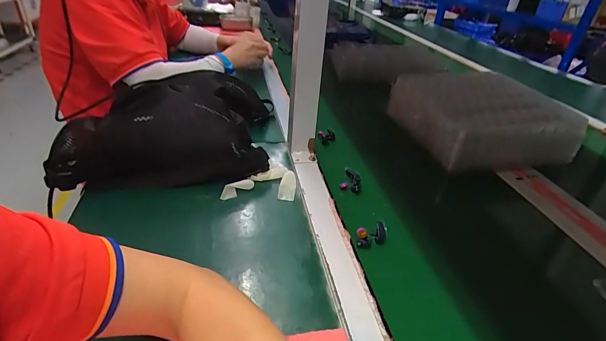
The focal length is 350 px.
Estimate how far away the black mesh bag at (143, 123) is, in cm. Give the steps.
Edge pixels: (55, 137), (266, 116)
Actual size ≈ 35.4 cm
Size in the image = √((266 − 55)² + (137 − 116)²) = 212 px
Depth = focal length × actual size / size in the image = 350 × 35.4 / 212 = 58.4 cm
